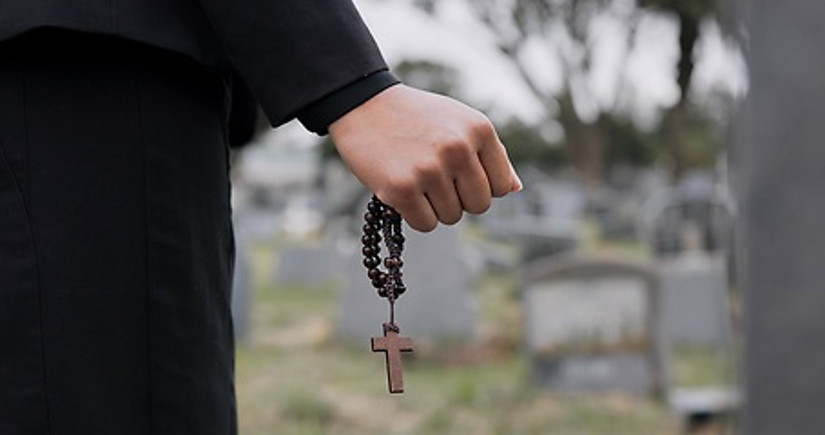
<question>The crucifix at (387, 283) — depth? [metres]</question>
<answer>Roughly 1.156 m from the viewpoint.</answer>
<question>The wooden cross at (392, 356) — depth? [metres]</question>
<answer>Roughly 1.132 m from the viewpoint.</answer>
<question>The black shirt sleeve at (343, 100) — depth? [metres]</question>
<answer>Roughly 1.086 m from the viewpoint.</answer>
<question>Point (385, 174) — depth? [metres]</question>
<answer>Roughly 1.074 m from the viewpoint.</answer>
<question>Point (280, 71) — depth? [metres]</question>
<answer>Roughly 1.089 m from the viewpoint.</answer>
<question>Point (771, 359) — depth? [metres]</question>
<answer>Roughly 1.524 m from the viewpoint.</answer>
